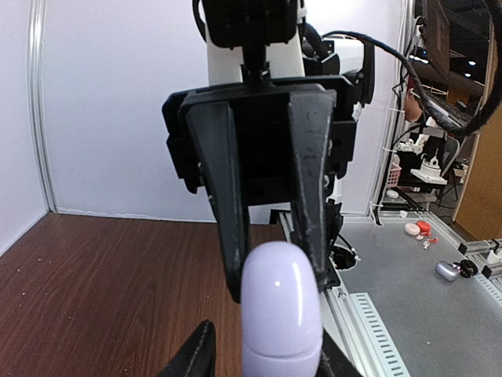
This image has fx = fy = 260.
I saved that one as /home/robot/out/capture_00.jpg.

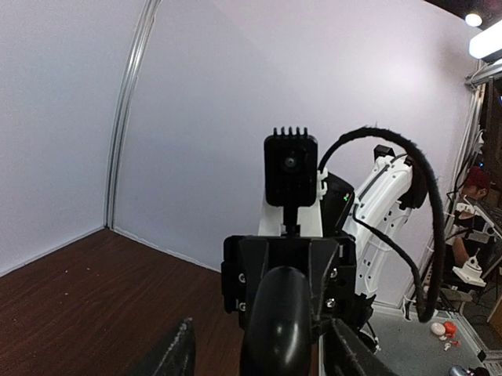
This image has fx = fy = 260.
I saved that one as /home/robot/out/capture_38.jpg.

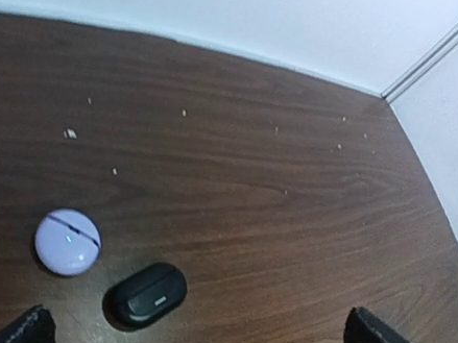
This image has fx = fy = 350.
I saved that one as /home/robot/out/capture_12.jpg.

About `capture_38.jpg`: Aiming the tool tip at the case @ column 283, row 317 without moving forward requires 8 mm to the right and 15 mm up.
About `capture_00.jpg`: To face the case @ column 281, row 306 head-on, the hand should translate 5 mm to the right and 38 mm up.
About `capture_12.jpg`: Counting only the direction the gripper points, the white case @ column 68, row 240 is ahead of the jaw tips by 130 mm.
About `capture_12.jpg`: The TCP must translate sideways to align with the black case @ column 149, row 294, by 37 mm to the left.
